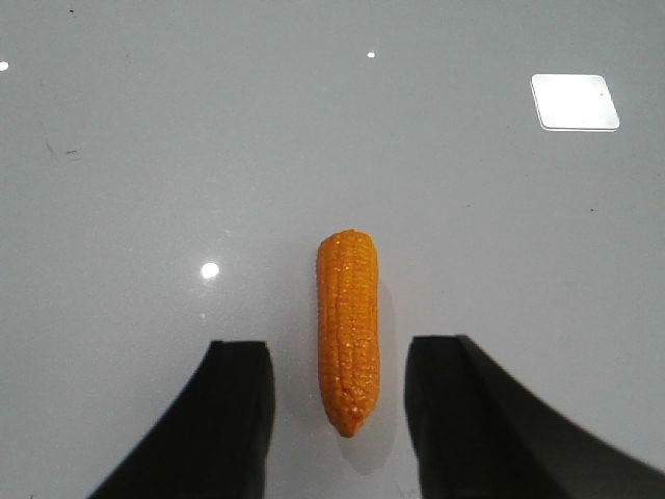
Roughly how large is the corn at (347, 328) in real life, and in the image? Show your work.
Actual span: about 13.4 cm
Endpoints: (346, 230), (350, 436)
Span in pixels = sqrt((350 - 346)^2 + (436 - 230)^2) = 206 px
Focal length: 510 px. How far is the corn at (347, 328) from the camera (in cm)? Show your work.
Depth = focal length * actual span / span in pixels = 510 * 13.4 / 206 = 33.2 cm
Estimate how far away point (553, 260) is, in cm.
39.5
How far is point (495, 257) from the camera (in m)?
0.397
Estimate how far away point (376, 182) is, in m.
0.439
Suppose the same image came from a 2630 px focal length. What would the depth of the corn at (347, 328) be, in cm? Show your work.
Depth = focal length * actual span / span in pixels = 2630 * 13.4 / 206 = 171.1 cm
